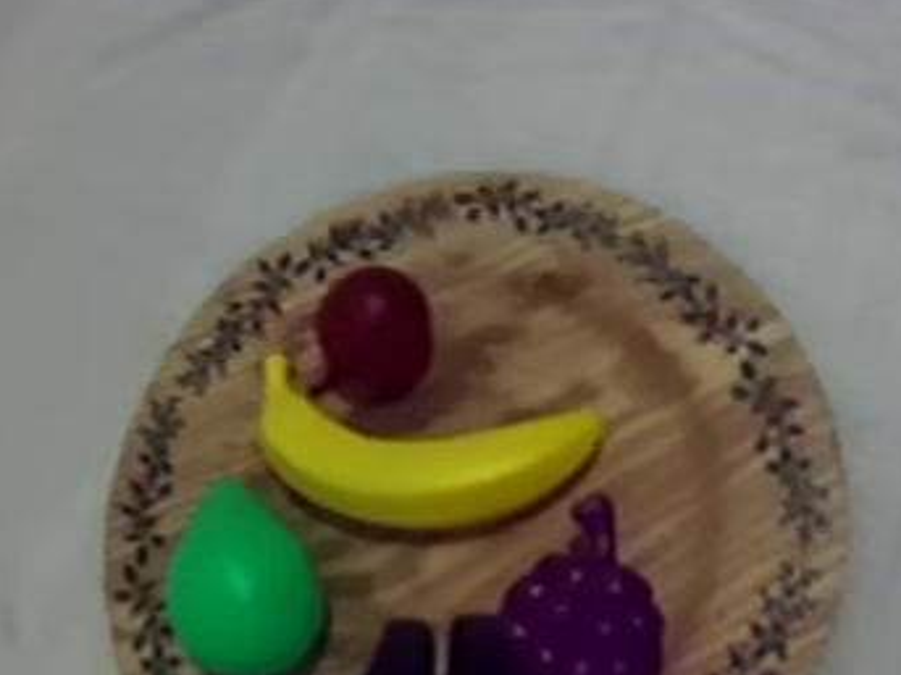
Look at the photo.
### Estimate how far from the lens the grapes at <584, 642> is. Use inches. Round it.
14 inches.

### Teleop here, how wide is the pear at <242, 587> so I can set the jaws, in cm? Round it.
7 centimetres.

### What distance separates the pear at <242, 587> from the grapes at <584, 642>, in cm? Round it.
13 centimetres.

